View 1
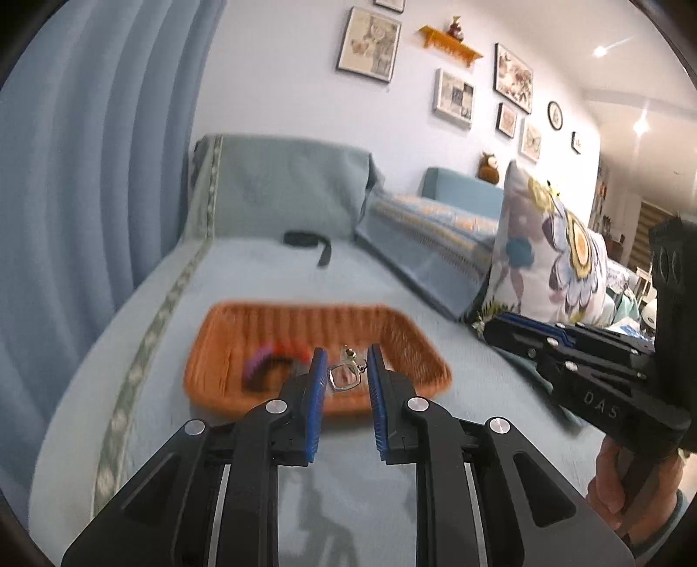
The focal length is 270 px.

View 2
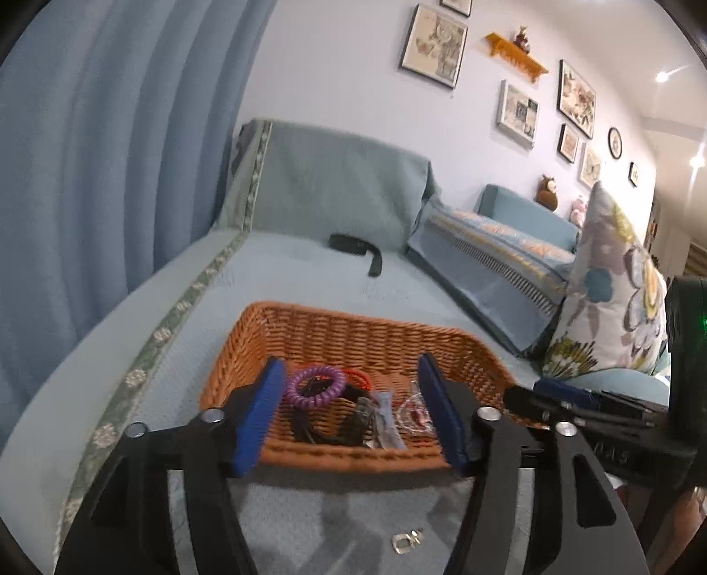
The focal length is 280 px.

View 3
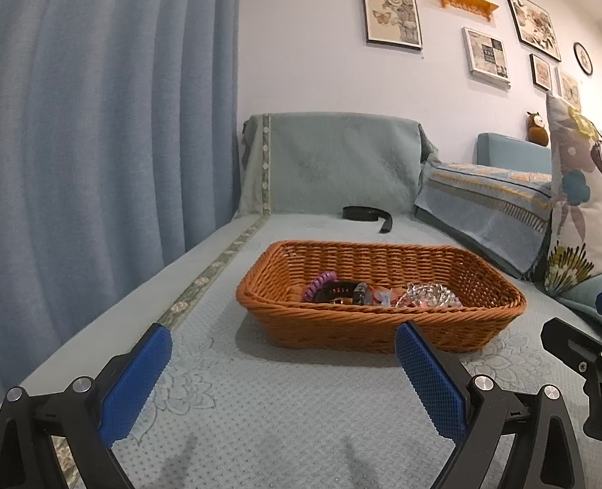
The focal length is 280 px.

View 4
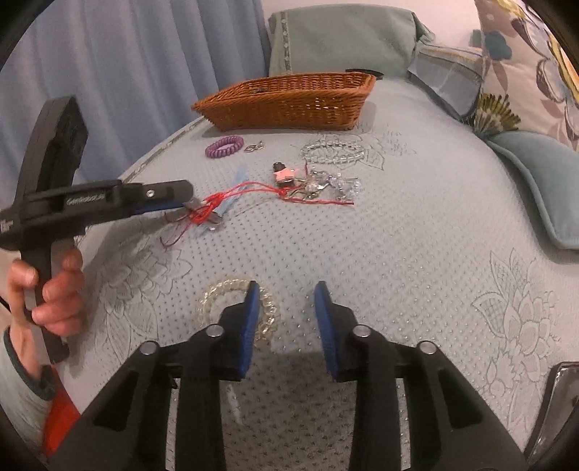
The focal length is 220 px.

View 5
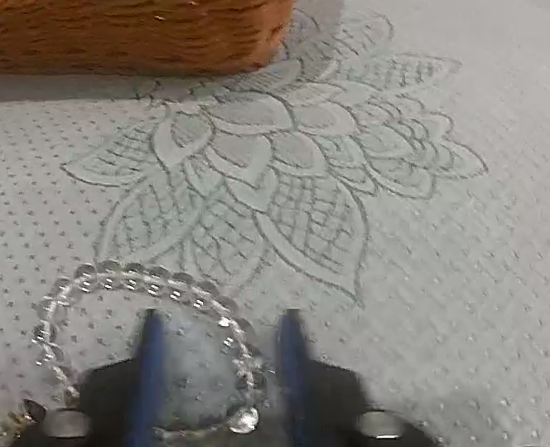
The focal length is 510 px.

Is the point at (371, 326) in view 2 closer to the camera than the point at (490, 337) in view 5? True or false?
false
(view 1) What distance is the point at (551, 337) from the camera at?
approximately 12.1 centimetres
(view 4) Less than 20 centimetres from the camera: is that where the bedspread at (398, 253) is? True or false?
true
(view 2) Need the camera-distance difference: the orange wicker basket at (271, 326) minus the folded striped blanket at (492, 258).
approximately -36.7 centimetres
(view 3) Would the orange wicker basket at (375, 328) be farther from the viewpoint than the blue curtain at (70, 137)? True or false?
false
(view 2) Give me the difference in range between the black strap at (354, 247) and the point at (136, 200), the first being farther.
approximately 51.9 centimetres
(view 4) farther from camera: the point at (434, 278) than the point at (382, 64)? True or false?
false
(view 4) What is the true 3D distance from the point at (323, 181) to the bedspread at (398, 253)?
approximately 9.4 centimetres
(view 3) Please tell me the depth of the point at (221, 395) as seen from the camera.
approximately 19.9 centimetres
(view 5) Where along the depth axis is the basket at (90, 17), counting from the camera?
approximately 17.2 centimetres
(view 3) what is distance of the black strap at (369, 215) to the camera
approximately 102.0 centimetres
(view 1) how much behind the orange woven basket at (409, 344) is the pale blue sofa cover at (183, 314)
approximately 6.1 centimetres
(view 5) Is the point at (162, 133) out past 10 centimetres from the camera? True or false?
true
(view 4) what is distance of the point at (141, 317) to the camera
approximately 13.4 centimetres
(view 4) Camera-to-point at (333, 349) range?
approximately 7.2 centimetres
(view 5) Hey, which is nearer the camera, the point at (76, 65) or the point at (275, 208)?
the point at (275, 208)
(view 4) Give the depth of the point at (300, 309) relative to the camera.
approximately 12.3 centimetres
